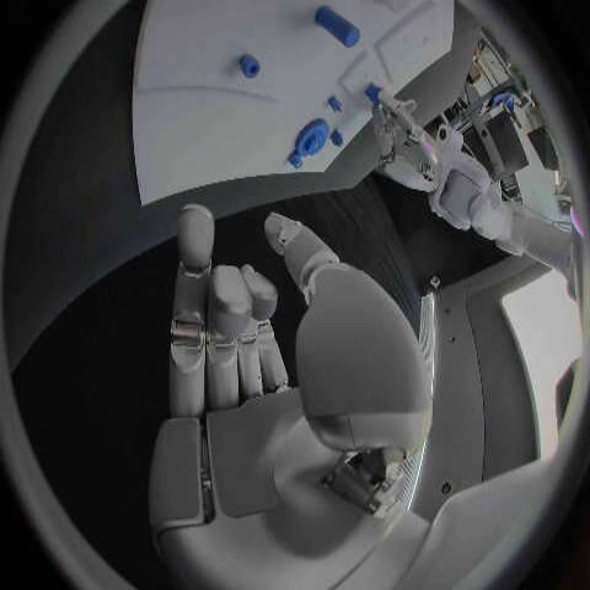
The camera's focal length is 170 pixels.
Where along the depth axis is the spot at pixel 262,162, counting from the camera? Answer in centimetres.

Estimated at 22.1cm.

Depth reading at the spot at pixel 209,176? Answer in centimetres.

Its depth is about 17.7cm.

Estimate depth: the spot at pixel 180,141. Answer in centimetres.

The camera is 10.9cm from the spot at pixel 180,141.

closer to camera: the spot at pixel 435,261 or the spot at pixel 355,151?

Closer: the spot at pixel 355,151

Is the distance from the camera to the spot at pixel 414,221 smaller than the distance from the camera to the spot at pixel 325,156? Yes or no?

No

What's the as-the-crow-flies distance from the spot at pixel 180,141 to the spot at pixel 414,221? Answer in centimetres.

About 291.1cm, straight-line.

